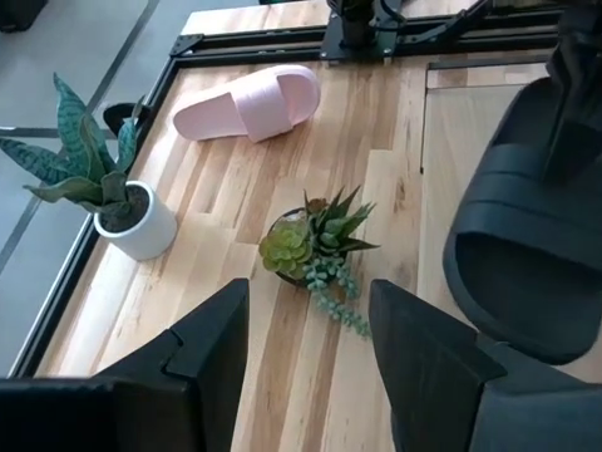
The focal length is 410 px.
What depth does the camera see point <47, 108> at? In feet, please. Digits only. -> 8.2
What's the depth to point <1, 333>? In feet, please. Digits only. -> 5.7
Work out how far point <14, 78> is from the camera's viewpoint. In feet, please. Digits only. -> 9.0
